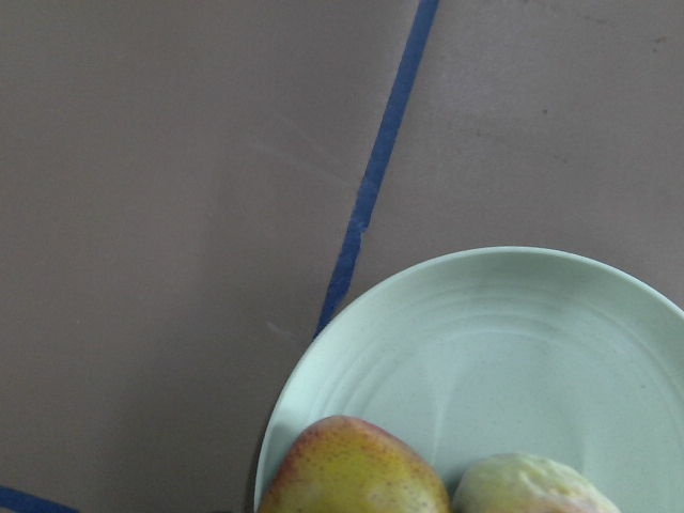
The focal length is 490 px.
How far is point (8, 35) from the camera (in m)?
0.27
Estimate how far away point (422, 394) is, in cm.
23.8
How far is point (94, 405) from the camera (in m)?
0.25
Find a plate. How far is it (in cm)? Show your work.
Pixel: (485, 352)
Edge pixels: (470, 462), (475, 250)
Apparent span = sqrt((475 - 470)**2 + (462 - 250)**2) = 212 px
True span ~ 10.1 cm
Depth = focal length * true span / apparent span = 490 * 10.1 / 212 = 23.3 cm
